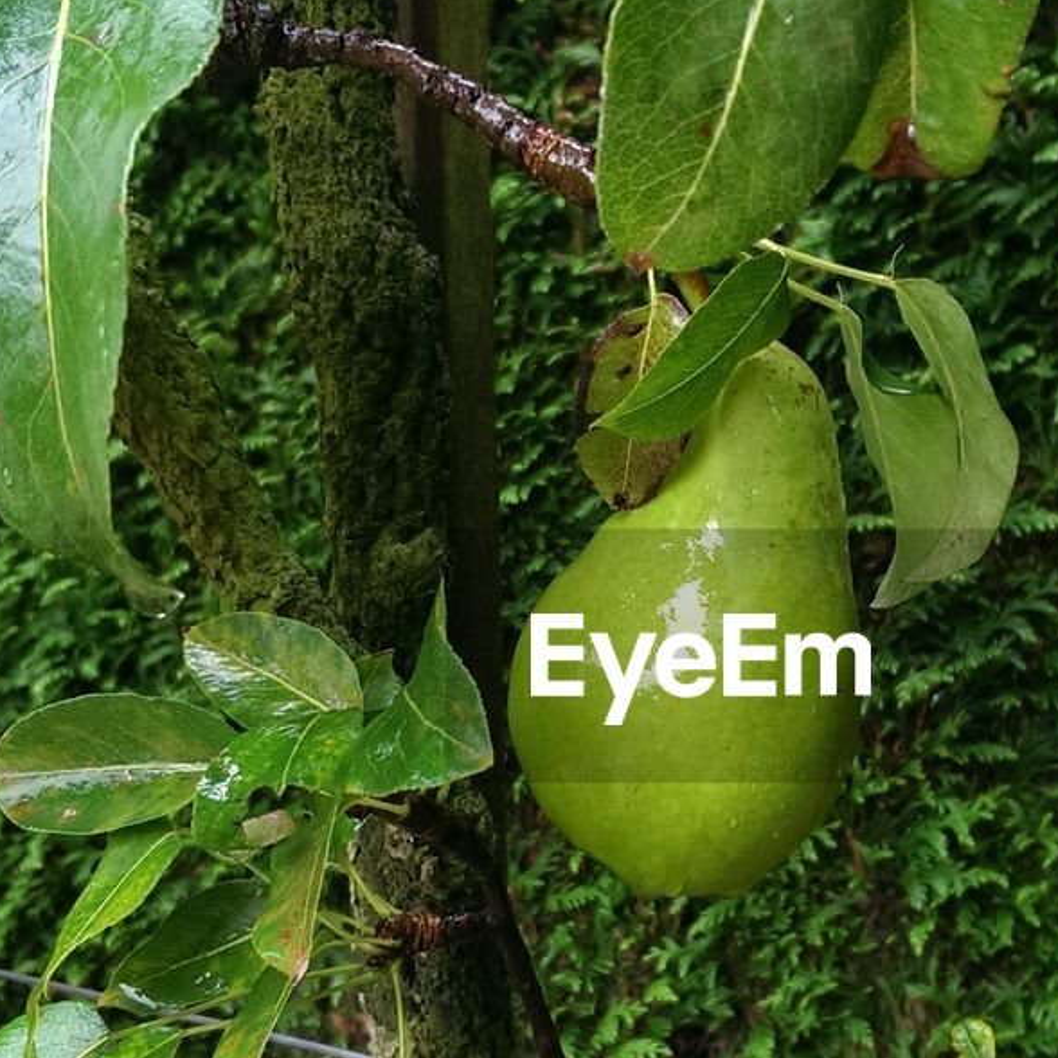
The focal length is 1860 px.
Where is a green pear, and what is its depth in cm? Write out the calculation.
Pixel: (690, 580)
Endpoints: (634, 887), (781, 344)
Apparent size = sqrt((781 - 634)**2 + (887 - 344)**2) = 563 px
Physical size ~ 11.4 cm
Distance from the camera = focal length * physical size / apparent size = 1860 * 11.4 / 563 = 37.7 cm
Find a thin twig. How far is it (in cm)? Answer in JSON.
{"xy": [531, 1003], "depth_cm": 38.2}
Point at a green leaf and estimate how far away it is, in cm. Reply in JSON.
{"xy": [745, 35], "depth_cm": 28.2}
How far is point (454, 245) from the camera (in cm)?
42.9
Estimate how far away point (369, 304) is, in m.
0.410
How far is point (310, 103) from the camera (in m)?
0.413
